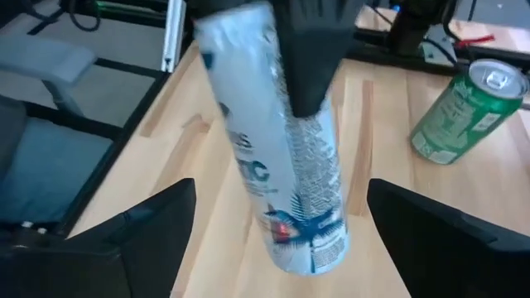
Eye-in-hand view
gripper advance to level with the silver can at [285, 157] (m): 0.022
